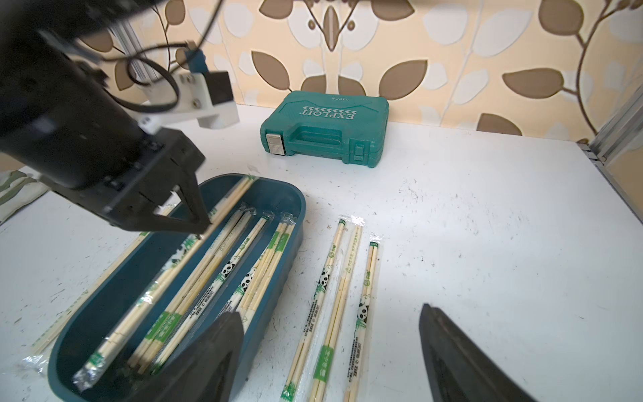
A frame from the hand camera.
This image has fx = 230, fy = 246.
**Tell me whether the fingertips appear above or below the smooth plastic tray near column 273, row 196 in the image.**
Below

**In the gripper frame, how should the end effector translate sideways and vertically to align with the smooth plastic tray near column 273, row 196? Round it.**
Left 8 cm, down 6 cm

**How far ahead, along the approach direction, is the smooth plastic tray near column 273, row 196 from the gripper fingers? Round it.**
24 cm

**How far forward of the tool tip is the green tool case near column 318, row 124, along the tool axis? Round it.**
41 cm

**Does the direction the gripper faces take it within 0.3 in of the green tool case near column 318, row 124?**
No

